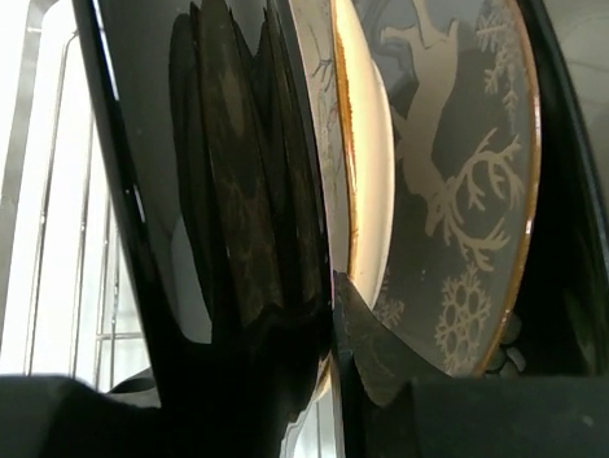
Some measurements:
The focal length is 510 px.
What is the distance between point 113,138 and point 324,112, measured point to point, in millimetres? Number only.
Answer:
104
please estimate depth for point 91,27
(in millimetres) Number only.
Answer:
64
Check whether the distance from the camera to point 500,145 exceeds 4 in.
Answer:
yep
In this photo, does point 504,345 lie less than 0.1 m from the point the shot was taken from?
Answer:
nope
